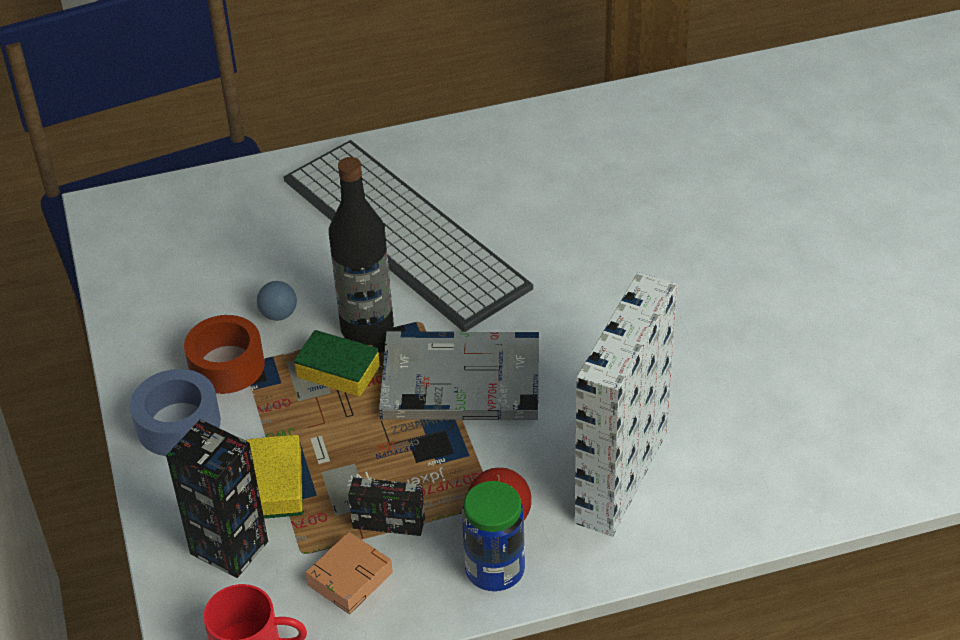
Looking through the camera, the bottle seen at (360, 261) is about 2.37 m away.
Between the box seen at (386, 506) and the keyboard seen at (419, 240), the nearer to the camera turns out to be the box.
The estimated distance from pixel (106, 514) to the keyboard seen at (419, 240) is 1.20 m.
Pixel (578, 502) has a depth from the camera of 2.23 m.
In this photo, of pixel (400, 358) and pixel (142, 42), the one closer to the camera is pixel (400, 358).
The Euclidean distance from the box seen at (386, 506) to the bottle seen at (360, 261) measures 0.35 m.
Pixel (231, 318) has a depth from the camera of 2.47 m.
Between pixel (106, 514) and pixel (246, 552), the lens is nearest to pixel (246, 552).
